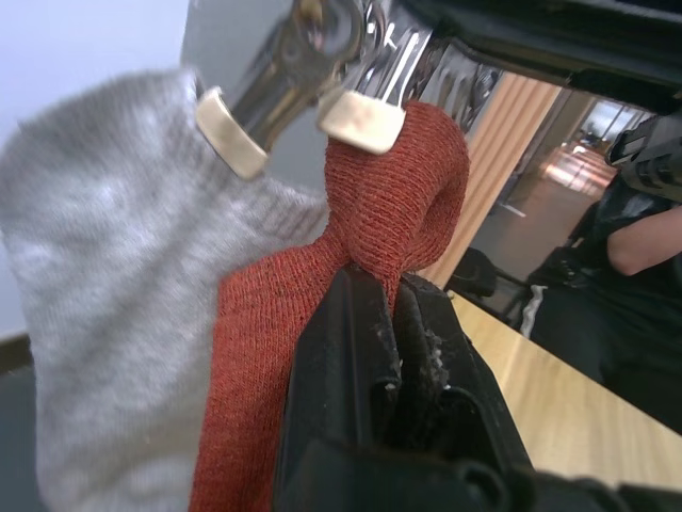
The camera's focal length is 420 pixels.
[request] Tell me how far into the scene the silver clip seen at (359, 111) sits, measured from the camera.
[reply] 3.6 in, roughly.
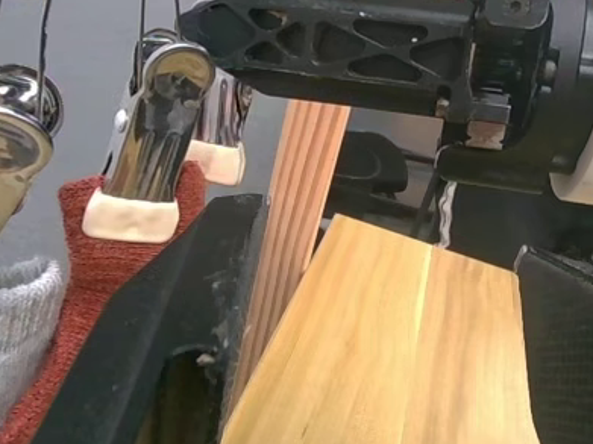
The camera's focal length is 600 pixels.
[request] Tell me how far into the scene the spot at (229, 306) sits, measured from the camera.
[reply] 2.7 in, roughly.
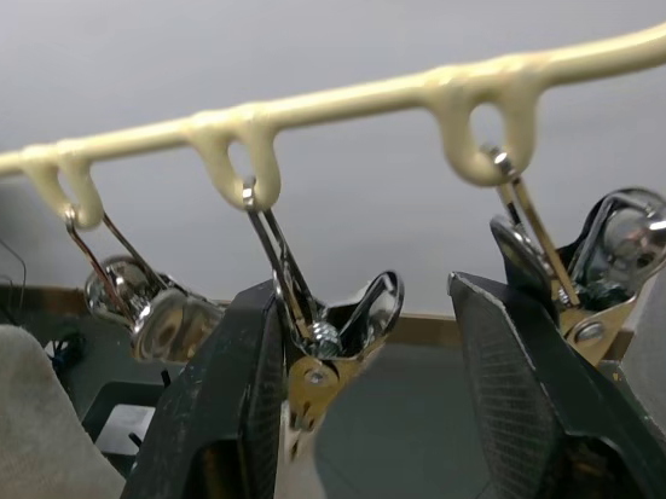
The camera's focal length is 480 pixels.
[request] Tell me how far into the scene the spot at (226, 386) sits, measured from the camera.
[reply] 2.6 in, roughly.
